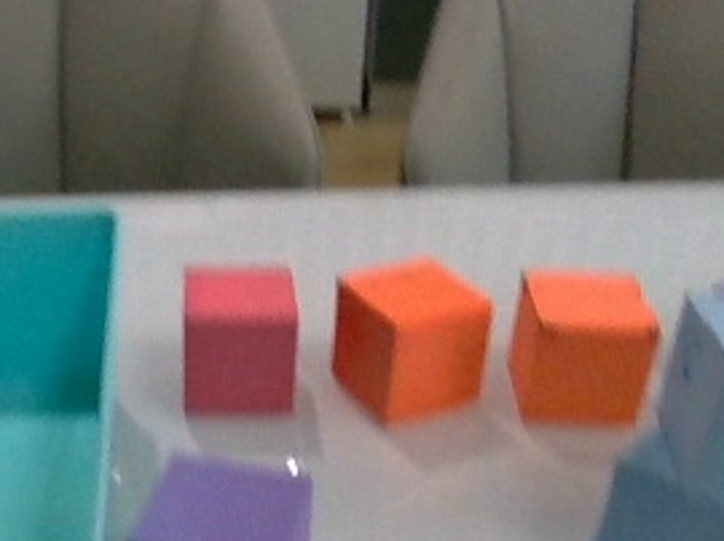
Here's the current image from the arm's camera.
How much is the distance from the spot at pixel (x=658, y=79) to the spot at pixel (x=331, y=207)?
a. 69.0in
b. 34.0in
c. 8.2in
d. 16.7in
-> d. 16.7in
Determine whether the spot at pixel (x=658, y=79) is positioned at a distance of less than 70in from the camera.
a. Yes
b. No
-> a. Yes
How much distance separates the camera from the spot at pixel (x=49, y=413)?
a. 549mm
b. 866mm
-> a. 549mm
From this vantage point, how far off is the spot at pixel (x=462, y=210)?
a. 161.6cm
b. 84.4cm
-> b. 84.4cm
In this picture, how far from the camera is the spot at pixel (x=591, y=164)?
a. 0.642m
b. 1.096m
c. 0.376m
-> b. 1.096m
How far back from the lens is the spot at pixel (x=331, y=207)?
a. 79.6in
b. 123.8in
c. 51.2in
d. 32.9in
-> d. 32.9in
